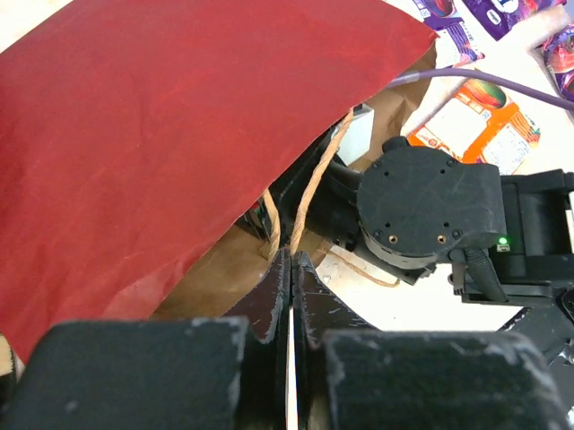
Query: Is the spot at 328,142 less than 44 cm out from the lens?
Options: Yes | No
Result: Yes
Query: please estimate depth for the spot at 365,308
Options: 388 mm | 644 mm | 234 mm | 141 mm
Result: 388 mm
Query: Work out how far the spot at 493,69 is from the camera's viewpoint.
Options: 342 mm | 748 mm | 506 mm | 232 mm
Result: 506 mm
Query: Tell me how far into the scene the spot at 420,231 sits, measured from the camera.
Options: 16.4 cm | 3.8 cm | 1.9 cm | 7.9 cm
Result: 16.4 cm
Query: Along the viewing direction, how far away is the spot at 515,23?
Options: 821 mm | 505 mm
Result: 505 mm
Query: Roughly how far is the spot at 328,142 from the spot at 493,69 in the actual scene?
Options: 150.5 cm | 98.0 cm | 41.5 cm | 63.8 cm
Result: 41.5 cm
